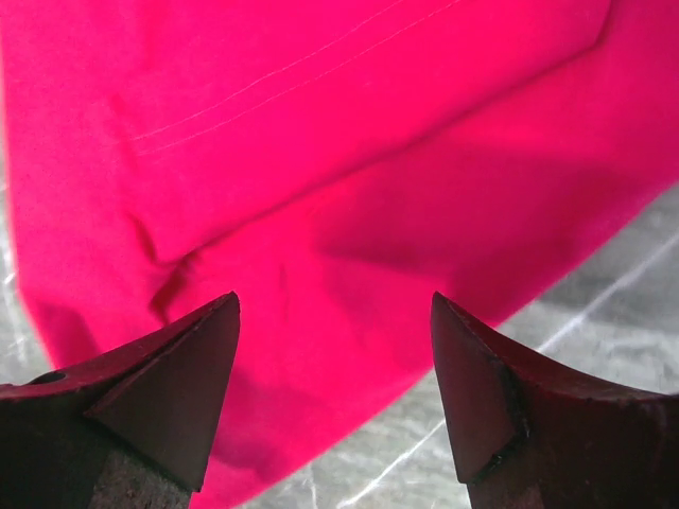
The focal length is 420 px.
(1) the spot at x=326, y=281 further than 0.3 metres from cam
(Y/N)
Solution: N
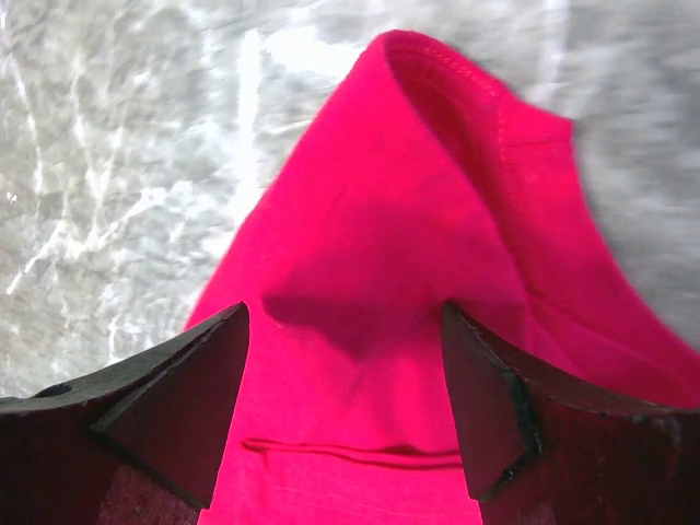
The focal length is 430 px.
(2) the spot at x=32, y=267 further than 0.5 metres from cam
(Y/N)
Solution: N
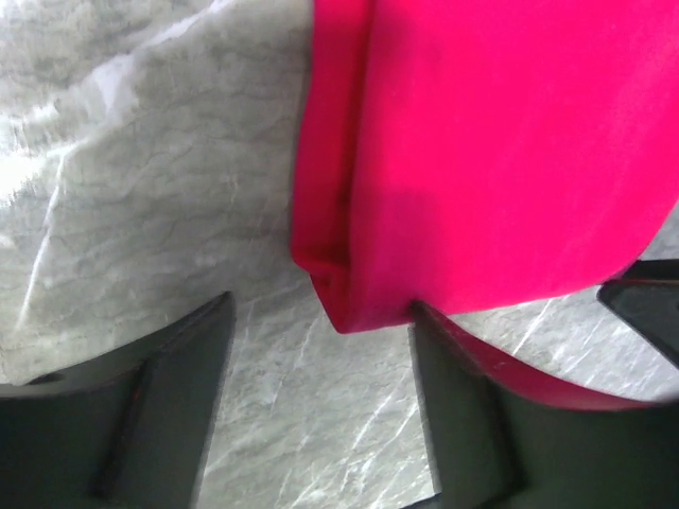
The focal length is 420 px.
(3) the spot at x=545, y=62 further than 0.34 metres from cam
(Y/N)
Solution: N
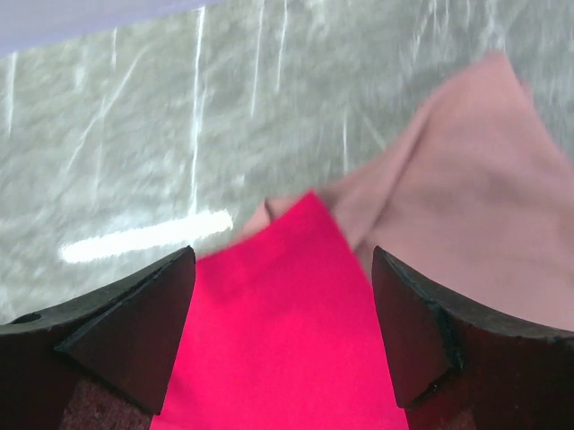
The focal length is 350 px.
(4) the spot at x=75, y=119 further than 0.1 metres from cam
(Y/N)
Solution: Y
